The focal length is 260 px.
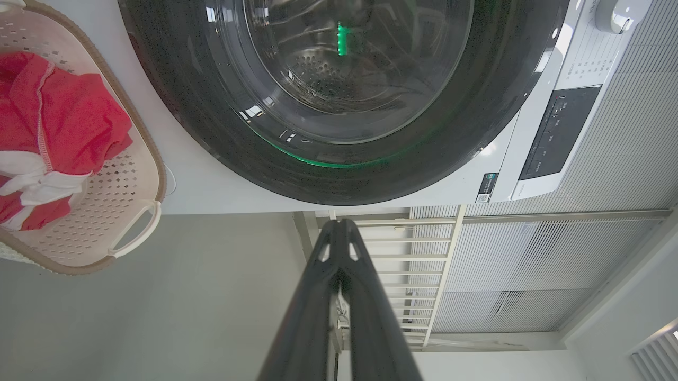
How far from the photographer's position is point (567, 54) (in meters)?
0.314

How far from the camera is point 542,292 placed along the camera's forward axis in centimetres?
205.9

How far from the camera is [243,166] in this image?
38.9cm

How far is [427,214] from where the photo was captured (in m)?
1.669

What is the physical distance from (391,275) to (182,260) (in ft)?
5.506

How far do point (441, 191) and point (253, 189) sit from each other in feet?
1.104

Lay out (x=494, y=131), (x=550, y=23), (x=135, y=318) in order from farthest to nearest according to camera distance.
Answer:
(x=135, y=318) > (x=494, y=131) > (x=550, y=23)

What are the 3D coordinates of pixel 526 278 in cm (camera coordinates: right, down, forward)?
(147.0, 75.7, 197.9)

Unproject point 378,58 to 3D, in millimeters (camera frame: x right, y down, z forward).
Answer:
(54, -170, 352)

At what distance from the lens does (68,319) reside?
38.3 centimetres

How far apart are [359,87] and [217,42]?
196mm

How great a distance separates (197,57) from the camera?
307 millimetres

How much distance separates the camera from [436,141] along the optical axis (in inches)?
14.05

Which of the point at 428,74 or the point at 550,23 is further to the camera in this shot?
the point at 428,74

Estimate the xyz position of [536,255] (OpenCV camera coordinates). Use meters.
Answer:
(1.428, 0.533, 1.824)

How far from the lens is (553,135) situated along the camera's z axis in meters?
0.392

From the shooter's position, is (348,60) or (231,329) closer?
(348,60)

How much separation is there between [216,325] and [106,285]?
422mm

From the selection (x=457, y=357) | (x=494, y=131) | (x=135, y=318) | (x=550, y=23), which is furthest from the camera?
(x=457, y=357)

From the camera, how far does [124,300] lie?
0.487m

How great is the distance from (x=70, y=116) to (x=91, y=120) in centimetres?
1.8

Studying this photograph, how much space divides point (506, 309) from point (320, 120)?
8.825 ft

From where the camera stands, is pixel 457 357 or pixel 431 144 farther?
pixel 457 357
